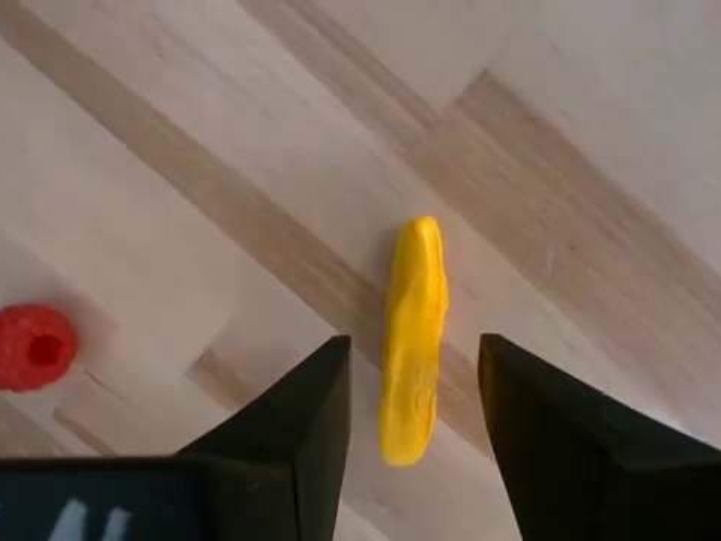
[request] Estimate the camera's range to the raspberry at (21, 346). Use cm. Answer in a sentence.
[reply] The distance from the camera to the raspberry at (21, 346) is 12.5 cm.
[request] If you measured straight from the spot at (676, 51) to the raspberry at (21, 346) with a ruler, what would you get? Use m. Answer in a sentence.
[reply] The distance from the spot at (676, 51) to the raspberry at (21, 346) is 0.164 m.
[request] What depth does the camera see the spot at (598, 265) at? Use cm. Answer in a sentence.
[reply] From the viewpoint of this photo, the spot at (598, 265) is 11.0 cm away.
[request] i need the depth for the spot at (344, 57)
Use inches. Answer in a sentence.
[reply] Looking through the camera, the spot at (344, 57) is about 4.1 in away.
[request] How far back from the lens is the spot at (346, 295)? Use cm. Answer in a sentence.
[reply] The depth of the spot at (346, 295) is 12.3 cm.
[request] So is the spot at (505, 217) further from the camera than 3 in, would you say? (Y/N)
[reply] Y
